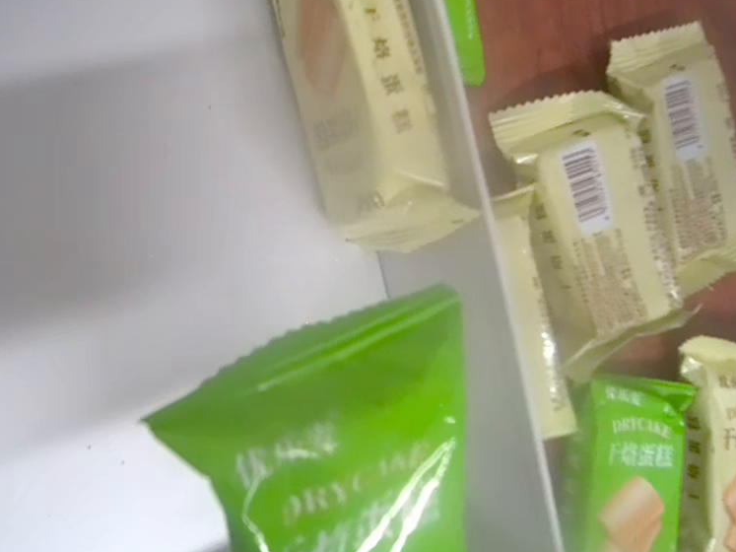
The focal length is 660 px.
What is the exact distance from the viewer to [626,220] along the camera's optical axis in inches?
8.93

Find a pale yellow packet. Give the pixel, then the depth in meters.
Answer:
(365, 92), 0.155 meters

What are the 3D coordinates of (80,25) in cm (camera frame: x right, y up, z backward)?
(-7.5, 6.1, -16.0)

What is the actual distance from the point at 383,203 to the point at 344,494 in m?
0.080

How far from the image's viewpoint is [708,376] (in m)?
0.250

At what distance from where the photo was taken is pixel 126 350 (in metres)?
0.168

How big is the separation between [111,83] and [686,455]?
228 millimetres

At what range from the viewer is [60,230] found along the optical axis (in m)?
0.160

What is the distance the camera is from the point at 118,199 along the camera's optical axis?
16.6 centimetres

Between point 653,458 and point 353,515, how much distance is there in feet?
0.586

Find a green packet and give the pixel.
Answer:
(334, 482)

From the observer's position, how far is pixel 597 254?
0.731ft

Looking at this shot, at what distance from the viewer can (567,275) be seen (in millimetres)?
221

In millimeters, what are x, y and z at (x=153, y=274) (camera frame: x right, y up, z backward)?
(-58, 0, -171)

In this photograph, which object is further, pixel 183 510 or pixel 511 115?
pixel 511 115

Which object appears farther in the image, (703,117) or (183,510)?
(703,117)

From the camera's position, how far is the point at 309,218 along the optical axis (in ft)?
0.626

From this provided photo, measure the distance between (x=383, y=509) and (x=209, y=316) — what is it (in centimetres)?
9.6
